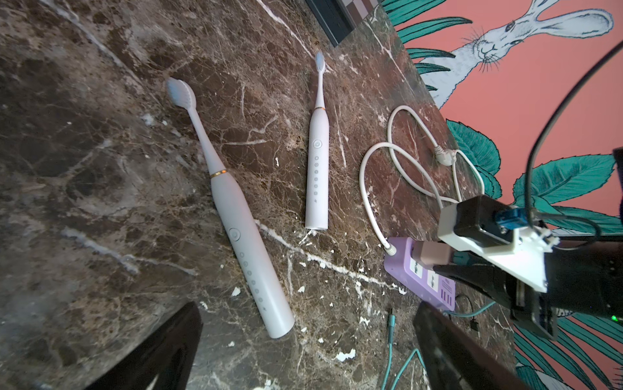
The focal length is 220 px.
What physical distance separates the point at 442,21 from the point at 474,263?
0.488m

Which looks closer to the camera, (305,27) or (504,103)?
(305,27)

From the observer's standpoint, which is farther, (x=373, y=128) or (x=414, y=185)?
(x=414, y=185)

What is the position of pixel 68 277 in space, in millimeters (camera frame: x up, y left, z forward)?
(-49, 140, 129)

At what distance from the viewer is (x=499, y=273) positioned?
212mm

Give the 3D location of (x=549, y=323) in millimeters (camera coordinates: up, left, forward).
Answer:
(-114, -222, 199)

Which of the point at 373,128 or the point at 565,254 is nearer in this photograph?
the point at 565,254

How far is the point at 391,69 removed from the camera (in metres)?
0.441

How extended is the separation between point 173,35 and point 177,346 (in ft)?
0.727

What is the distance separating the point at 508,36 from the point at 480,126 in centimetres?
20.5

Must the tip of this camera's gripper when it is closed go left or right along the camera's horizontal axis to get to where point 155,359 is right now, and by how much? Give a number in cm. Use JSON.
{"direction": "left", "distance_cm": 4.7}

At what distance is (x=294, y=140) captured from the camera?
25.3 centimetres

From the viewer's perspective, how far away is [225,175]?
17.7 centimetres

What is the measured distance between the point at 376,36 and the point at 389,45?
4.3 centimetres

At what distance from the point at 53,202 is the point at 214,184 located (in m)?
0.090

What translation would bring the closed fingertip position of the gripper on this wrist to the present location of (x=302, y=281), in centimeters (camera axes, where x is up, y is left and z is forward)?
(-3.9, 0.3, 13.0)

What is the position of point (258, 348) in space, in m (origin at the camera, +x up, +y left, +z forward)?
(-0.127, 0.041, 0.187)

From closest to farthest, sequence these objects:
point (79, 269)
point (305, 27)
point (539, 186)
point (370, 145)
point (79, 269) → point (305, 27) → point (370, 145) → point (539, 186)

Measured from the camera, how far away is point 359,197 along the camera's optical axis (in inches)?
12.07

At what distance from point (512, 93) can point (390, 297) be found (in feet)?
1.804

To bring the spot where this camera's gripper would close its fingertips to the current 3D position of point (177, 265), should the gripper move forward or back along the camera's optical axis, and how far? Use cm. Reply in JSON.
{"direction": "forward", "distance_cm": 6.7}

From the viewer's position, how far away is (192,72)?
0.639 feet

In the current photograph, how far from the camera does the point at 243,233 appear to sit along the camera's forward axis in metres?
0.176

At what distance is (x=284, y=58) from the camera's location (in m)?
0.267

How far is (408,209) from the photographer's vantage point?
38.3 cm

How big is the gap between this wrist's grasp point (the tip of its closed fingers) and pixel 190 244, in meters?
0.117

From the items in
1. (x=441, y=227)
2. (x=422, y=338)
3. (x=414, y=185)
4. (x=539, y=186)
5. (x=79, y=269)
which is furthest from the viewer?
(x=539, y=186)
